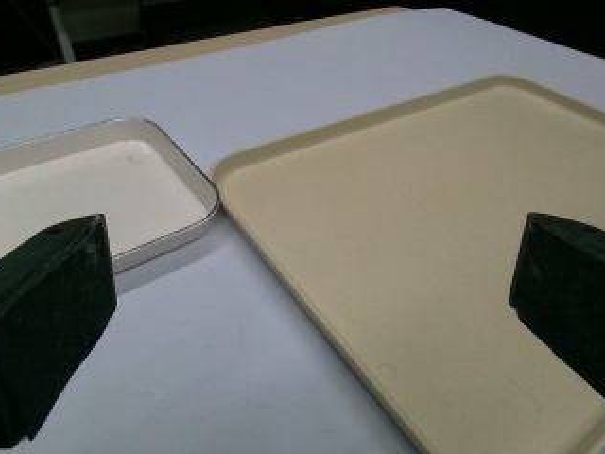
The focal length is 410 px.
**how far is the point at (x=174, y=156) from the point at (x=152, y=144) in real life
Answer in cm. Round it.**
4cm

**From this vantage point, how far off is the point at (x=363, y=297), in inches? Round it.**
9in

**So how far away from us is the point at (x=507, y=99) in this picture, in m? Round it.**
0.44m

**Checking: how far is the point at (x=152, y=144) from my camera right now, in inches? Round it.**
13in

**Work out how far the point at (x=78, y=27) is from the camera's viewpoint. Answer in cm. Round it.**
142cm

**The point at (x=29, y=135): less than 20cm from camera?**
nope

